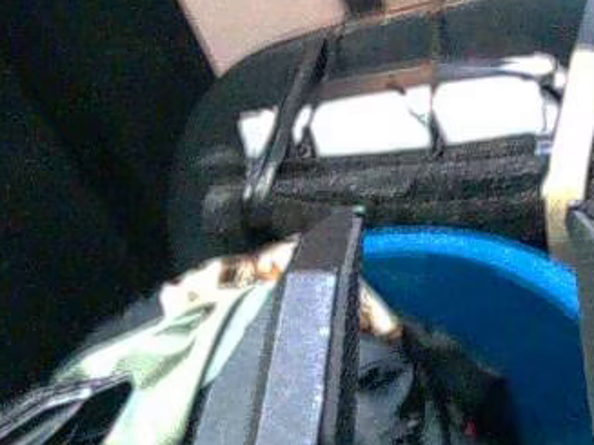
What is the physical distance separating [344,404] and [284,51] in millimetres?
446

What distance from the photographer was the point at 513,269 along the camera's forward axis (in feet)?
1.103

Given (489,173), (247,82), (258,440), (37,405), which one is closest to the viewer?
(258,440)

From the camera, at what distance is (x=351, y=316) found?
8.6 cm

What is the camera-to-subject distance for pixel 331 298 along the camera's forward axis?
0.275ft

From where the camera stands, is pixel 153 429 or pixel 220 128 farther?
pixel 220 128

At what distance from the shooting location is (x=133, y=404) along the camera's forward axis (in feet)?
1.091

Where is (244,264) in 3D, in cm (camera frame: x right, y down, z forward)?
(-2.7, 2.1, 40.5)

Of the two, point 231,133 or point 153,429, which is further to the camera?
point 231,133

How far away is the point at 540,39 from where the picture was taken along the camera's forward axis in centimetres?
40.1

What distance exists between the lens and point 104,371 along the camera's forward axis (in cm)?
34.1

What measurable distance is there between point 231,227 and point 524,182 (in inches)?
7.31

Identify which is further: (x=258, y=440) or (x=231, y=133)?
(x=231, y=133)

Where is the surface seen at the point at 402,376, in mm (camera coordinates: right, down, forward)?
(50, 72, 355)

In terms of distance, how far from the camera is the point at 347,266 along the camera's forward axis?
3.48 inches

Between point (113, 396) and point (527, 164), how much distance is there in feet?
0.707

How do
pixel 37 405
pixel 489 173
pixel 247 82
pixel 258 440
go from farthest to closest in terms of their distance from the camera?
pixel 247 82
pixel 489 173
pixel 37 405
pixel 258 440

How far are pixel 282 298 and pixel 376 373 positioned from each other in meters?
0.280

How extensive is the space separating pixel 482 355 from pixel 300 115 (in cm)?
18.5

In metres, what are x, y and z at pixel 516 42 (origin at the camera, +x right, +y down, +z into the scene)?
(0.128, -0.105, 0.411)

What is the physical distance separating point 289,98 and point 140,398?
0.692ft

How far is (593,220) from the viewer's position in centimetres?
9.8

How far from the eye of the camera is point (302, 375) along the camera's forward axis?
3.02 inches
